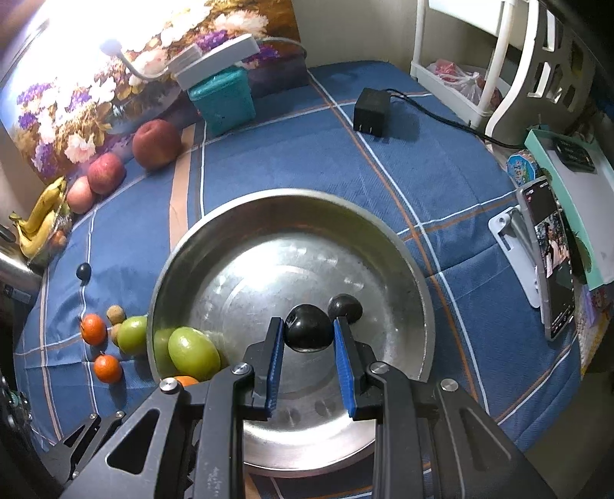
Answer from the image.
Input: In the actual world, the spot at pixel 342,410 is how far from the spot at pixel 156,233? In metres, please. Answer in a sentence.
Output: Between the spot at pixel 342,410 and the spot at pixel 156,233, the distance is 0.270 m.
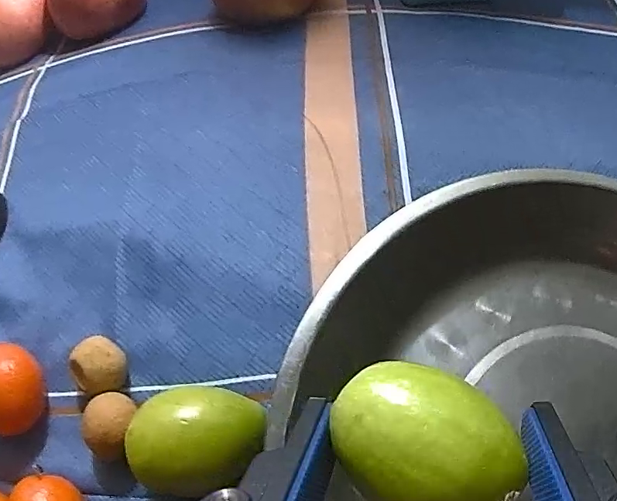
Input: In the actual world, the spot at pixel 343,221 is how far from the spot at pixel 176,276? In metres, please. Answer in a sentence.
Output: Between the spot at pixel 343,221 and the spot at pixel 176,276, the distance is 0.078 m.
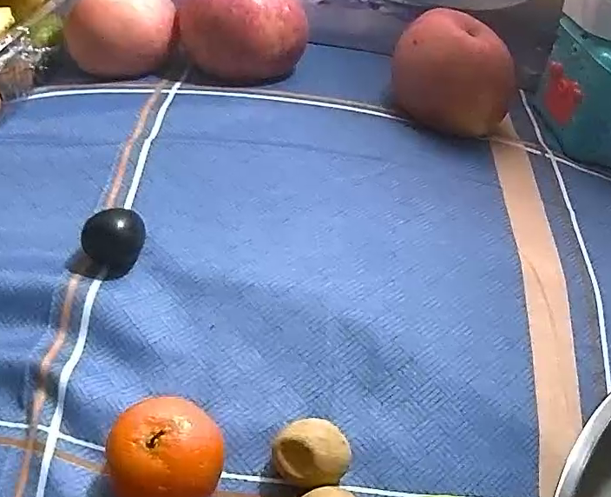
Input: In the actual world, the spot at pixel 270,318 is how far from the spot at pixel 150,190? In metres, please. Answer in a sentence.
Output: Between the spot at pixel 270,318 and the spot at pixel 150,190, the distance is 0.096 m.
